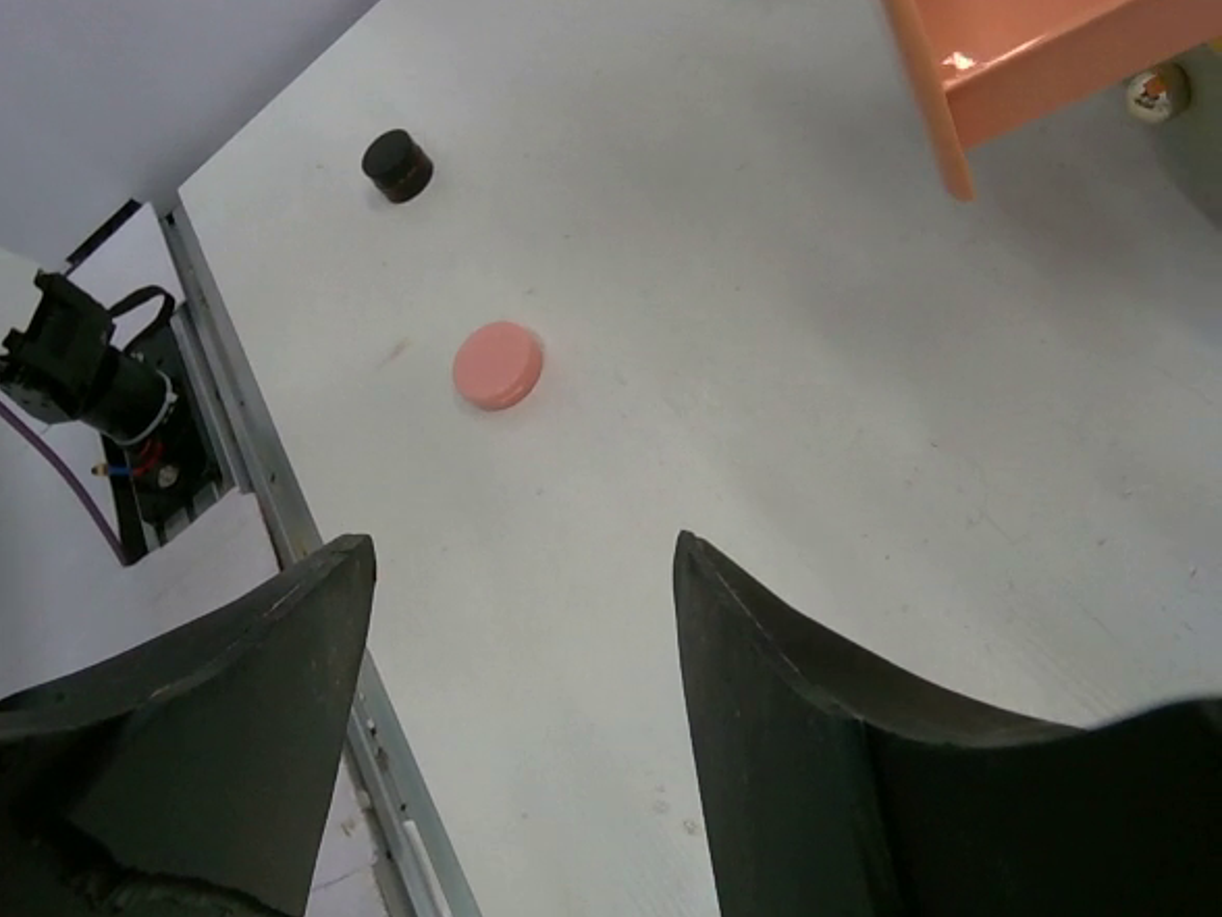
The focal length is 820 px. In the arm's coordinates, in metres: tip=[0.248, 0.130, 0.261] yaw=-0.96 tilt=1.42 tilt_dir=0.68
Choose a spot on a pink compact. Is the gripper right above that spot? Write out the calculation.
Pink compact: pixel (499, 364)
Where the gripper would land: (787, 765)
Gap right in the picture ≈ -0.137 m
Gap up in the picture ≈ 0.236 m
Picture right, in the arm's axes = (cos(yaw), sin(yaw)) = (cos(-0.96), sin(-0.96)) = (0.574, -0.819)
Picture up, in the arm's axes = (-sin(yaw), cos(yaw)) = (0.819, 0.574)
Move = gap right × picture right + gap up × picture up = -0.137 × (0.574, -0.819) + 0.236 × (0.819, 0.574) = (0.115, 0.248) m
New position = tip + move = (0.248, 0.130) + (0.115, 0.248) = (0.363, 0.378) m
Length of the move = √(0.115² + 0.248²) = 0.273 m
Lined up (within 0.02 m)? 0.273 ≥ 0.02, so no
